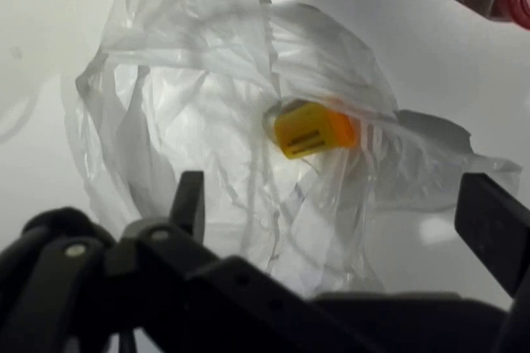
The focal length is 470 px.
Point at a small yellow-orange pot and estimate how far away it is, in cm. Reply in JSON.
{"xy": [309, 132], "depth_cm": 38.0}
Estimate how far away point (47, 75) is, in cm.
42.4
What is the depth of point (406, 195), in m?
0.428
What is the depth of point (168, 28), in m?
0.308
